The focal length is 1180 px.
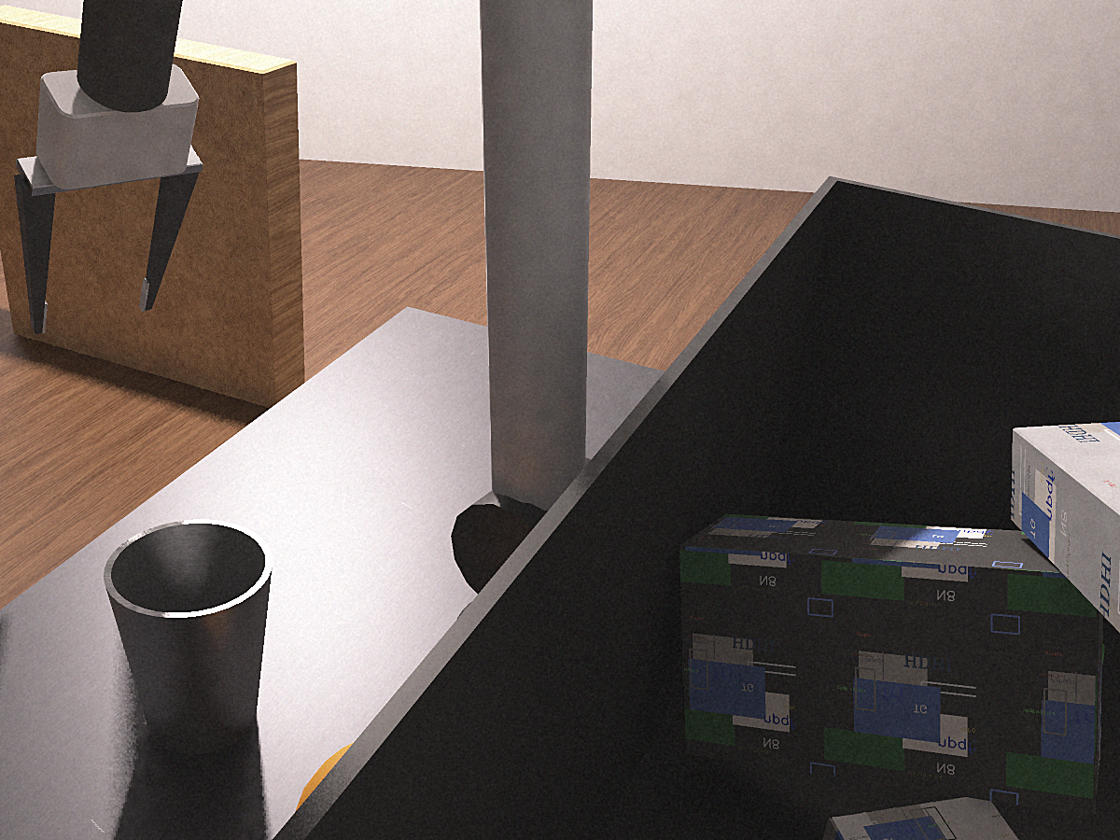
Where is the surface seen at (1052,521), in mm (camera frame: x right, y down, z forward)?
(178, 37, 425)

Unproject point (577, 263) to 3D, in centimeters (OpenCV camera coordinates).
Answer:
(0.7, -6.3, 47.2)

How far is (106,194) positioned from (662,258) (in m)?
1.37

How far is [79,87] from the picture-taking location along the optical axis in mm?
543

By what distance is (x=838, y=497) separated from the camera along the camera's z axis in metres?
0.70

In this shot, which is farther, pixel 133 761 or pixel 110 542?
pixel 110 542

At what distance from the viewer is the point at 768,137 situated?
3.41 m

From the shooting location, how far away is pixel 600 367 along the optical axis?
35.30 inches

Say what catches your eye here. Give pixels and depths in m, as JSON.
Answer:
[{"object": "cup", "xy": [196, 650], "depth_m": 0.491}]

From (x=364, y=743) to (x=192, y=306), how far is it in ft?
6.43

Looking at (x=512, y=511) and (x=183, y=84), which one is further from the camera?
(x=183, y=84)

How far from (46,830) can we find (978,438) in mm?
499

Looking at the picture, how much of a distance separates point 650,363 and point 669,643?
1909mm

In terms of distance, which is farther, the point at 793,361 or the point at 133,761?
the point at 793,361

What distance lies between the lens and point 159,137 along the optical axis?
0.57 metres

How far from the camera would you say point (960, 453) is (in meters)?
0.66

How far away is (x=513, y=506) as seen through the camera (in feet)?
1.67

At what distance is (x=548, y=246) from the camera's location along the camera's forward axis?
46.1 cm
